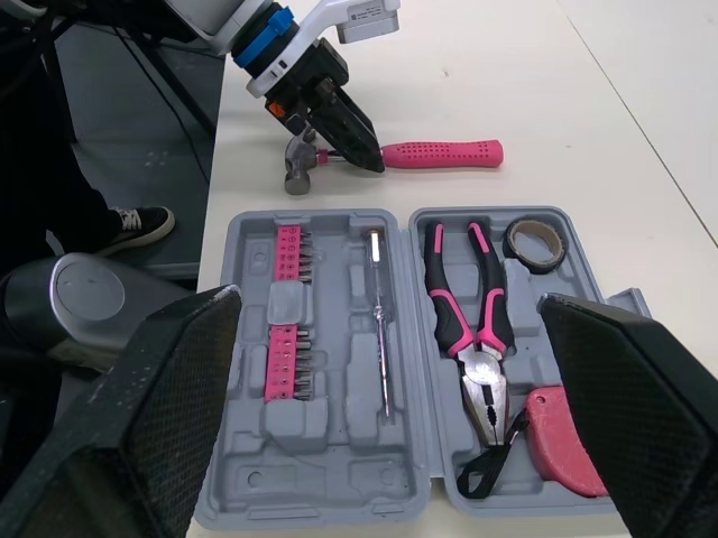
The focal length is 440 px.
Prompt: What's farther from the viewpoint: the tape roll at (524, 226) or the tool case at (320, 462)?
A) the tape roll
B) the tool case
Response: A

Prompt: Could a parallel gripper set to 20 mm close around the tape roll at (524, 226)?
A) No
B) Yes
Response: A

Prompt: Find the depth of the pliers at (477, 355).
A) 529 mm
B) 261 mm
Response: B

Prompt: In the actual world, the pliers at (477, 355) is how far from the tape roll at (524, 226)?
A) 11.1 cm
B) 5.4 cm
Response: A

